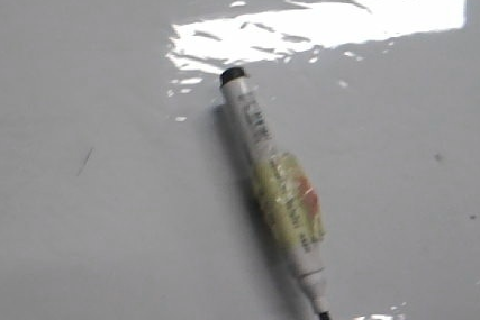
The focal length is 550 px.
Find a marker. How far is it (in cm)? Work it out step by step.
Position in the image: (283, 191)
Endpoints: (225, 72), (324, 274)
Span in pixels = √((324 − 225)² + (274 − 72)²) = 225 px
True span ≈ 11.0 cm
Depth = focal length × true span / span in pixels = 550 × 11.0 / 225 = 26.9 cm
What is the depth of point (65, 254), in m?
0.27
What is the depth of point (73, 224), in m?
0.27
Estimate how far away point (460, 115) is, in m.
0.29
